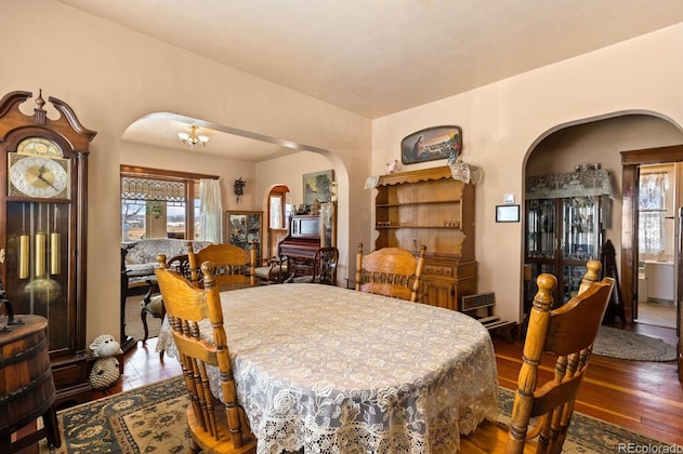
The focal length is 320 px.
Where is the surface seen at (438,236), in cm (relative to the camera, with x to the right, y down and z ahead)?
(122, 12, 403)

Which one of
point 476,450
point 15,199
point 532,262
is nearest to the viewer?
point 476,450

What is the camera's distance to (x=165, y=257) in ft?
4.67

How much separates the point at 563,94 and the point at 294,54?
2.62 meters

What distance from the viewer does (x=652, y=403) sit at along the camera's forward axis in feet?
7.27

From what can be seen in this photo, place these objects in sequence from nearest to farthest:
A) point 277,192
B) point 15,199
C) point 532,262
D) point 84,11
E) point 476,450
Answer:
point 476,450, point 15,199, point 84,11, point 532,262, point 277,192

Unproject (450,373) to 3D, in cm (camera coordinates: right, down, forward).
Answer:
(34, 45, 99)

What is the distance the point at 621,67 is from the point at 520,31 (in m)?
1.04

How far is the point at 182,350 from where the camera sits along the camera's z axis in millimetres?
1056

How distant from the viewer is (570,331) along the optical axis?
2.43 ft

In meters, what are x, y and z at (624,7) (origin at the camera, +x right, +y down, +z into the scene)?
(2.03, -1.59, 2.30)

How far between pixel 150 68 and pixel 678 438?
4.50 metres

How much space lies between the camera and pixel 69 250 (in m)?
2.20

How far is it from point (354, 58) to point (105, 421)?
3376mm

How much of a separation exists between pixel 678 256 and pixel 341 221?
3.50m

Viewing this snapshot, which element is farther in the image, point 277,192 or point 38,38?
point 277,192

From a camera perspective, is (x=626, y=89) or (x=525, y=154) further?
(x=525, y=154)

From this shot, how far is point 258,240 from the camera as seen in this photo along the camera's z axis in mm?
7667

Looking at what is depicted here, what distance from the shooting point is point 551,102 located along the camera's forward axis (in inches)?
126

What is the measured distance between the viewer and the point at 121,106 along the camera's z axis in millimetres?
2598

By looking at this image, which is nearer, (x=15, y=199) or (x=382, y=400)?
(x=382, y=400)

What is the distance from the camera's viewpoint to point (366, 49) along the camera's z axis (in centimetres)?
286

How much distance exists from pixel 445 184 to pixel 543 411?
11.2 feet
